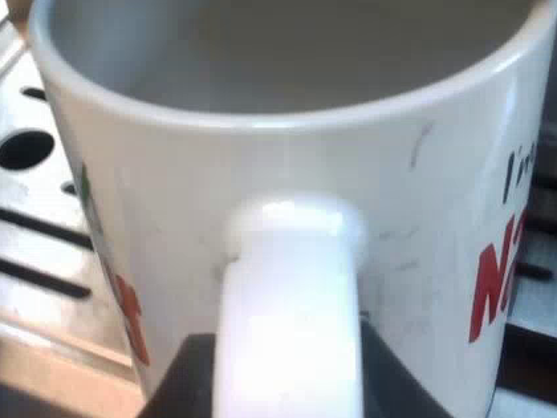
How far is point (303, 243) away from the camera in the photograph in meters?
0.103

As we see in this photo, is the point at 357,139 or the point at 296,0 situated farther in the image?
the point at 296,0

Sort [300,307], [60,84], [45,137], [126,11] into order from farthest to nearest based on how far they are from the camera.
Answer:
[45,137] → [126,11] → [60,84] → [300,307]

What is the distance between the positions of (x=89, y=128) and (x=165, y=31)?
0.172ft

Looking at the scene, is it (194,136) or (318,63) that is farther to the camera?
(318,63)

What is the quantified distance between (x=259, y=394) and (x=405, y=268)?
0.043 m

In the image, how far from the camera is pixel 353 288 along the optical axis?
0.328 ft

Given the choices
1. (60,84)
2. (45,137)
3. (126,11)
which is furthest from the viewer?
(45,137)

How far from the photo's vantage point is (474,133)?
0.113 meters

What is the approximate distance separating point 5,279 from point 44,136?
5.5 cm

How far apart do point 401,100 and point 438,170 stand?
0.013 meters

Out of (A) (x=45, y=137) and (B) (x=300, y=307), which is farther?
(A) (x=45, y=137)

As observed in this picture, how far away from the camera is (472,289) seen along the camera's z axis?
0.137m

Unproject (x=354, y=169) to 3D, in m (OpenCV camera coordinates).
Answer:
(0.010, -0.005, 0.106)

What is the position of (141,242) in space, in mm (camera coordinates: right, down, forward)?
(-20, 5, 120)

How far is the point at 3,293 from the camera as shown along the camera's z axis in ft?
0.713

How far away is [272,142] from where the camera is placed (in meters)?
0.101

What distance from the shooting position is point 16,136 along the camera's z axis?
0.839 feet

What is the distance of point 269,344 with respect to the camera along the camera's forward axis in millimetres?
90

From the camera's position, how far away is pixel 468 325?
0.469ft

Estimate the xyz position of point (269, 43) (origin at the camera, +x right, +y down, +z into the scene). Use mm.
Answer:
(-2, -35, 169)

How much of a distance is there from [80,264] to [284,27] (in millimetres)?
94
